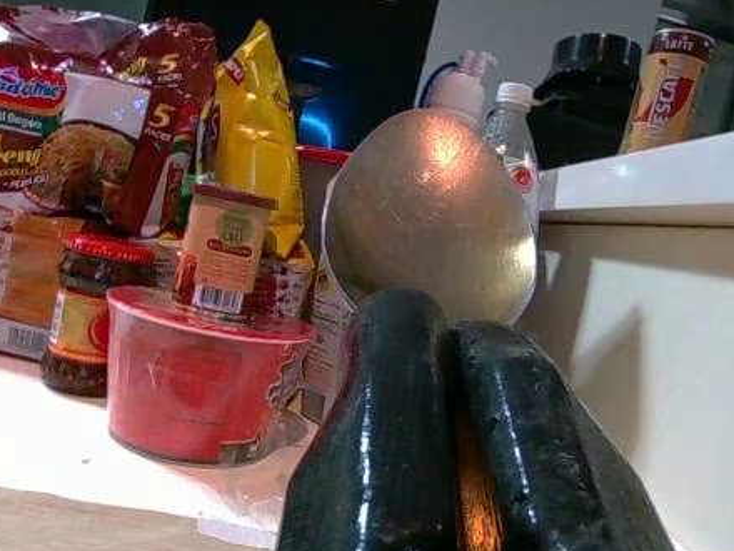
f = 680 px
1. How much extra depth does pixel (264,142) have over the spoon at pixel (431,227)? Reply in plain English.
413 millimetres.
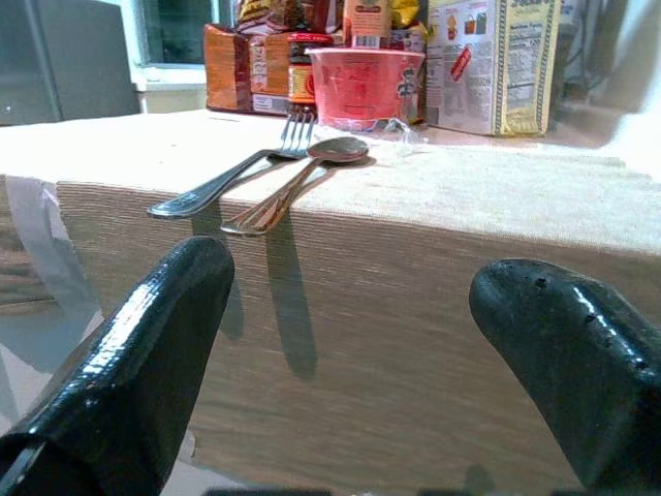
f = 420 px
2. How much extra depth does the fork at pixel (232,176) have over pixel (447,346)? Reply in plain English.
37 millimetres.
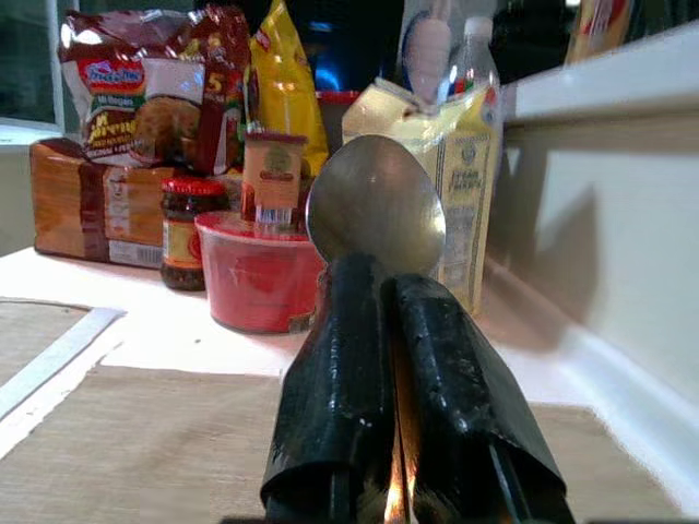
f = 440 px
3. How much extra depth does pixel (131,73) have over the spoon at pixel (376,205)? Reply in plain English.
321 millimetres.
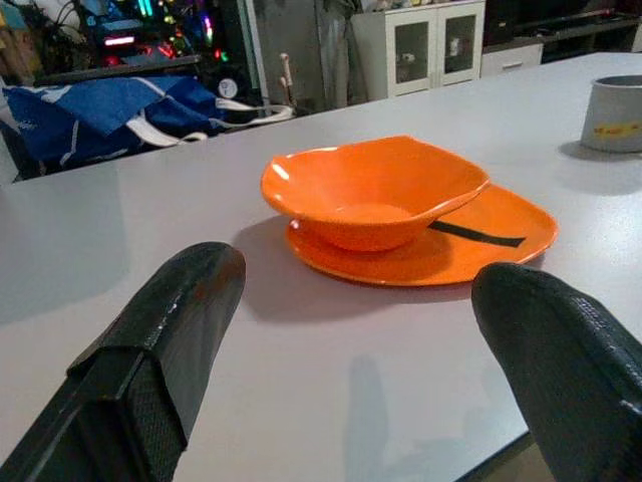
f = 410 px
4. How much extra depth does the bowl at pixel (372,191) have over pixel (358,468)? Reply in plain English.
221 millimetres.
